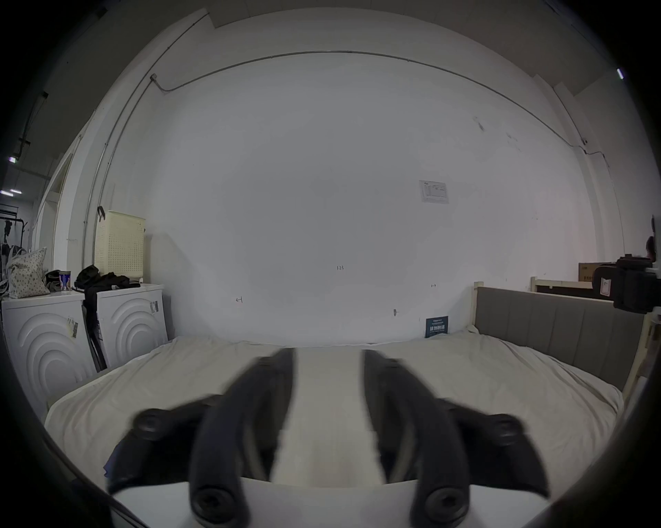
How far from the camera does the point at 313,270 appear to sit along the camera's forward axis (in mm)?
1166

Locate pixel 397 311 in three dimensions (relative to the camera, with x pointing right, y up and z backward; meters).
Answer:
(0.414, -0.290, -1.160)

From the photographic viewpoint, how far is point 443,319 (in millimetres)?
1155

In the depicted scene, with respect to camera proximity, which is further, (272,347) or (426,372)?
(272,347)

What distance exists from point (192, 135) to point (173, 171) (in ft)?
1.181

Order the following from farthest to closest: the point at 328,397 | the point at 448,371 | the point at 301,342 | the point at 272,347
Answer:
the point at 301,342, the point at 272,347, the point at 448,371, the point at 328,397

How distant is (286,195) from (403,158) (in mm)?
848

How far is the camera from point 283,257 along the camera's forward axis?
1.168 m

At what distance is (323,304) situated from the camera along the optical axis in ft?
3.806

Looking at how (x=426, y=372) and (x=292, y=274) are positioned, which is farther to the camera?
(x=292, y=274)

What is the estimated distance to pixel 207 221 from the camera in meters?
1.171

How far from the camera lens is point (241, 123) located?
1173 millimetres

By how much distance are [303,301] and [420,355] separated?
0.730 meters

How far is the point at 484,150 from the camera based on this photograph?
118.3 centimetres

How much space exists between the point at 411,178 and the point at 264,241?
3.444 ft

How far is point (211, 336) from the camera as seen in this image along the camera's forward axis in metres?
1.153

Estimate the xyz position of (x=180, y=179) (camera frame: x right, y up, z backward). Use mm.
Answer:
(-1203, 684, -1173)

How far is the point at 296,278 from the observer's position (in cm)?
116.5

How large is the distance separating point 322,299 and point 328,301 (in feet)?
0.127

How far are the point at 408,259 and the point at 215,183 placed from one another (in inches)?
56.30

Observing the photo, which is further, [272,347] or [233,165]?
[233,165]

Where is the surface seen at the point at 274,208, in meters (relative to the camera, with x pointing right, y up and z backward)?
(-0.356, 0.360, -1.172)

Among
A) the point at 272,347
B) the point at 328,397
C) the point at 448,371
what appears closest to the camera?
the point at 328,397
